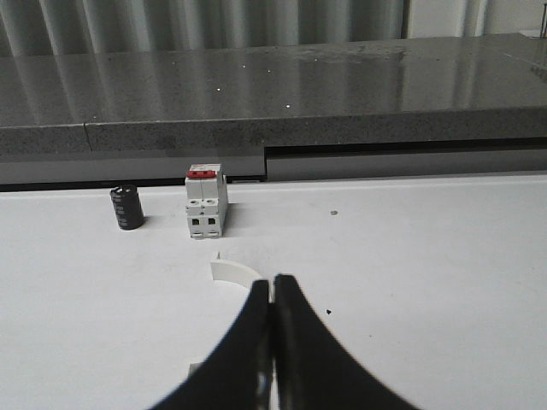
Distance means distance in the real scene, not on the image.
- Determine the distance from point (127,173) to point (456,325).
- 453 mm
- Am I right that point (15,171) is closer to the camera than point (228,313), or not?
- no
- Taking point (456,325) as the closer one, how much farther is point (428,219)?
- 143 mm
